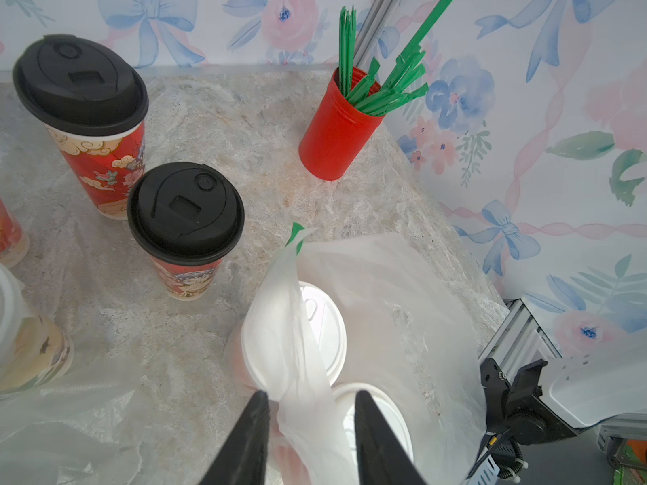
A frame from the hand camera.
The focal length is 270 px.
**Question:** Which object has the greater depth, the surface at (238, 131) or the surface at (30, 321)?
1: the surface at (30, 321) 2: the surface at (238, 131)
**Answer:** 2

**Question:** Which object has the greater depth, the surface at (325, 181) or the surface at (155, 395)?
1: the surface at (325, 181) 2: the surface at (155, 395)
**Answer:** 1

**Question:** Which object has the greater depth, the surface at (457, 59) or the surface at (2, 436)?
1: the surface at (457, 59) 2: the surface at (2, 436)
**Answer:** 1

**Question:** What's the distance to the surface at (127, 416) from the camera position?
1: 27.8 cm 2: 18.5 cm
**Answer:** 1

